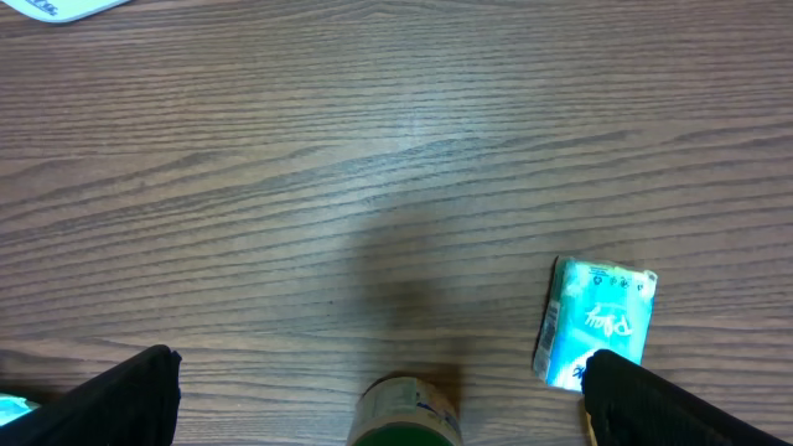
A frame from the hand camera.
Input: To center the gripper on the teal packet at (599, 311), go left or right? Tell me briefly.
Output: Right, judging by the image.
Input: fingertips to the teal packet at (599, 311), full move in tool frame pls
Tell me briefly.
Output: It's 0.114 m right, 0.067 m down and 0.111 m forward.
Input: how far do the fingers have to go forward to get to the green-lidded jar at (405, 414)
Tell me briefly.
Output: 0.070 m ahead.
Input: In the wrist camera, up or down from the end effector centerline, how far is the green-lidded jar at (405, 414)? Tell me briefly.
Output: I'd say 0.099 m down.
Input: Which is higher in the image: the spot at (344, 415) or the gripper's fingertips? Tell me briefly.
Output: The gripper's fingertips are higher in the image.
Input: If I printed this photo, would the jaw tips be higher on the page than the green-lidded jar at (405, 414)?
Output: Yes.
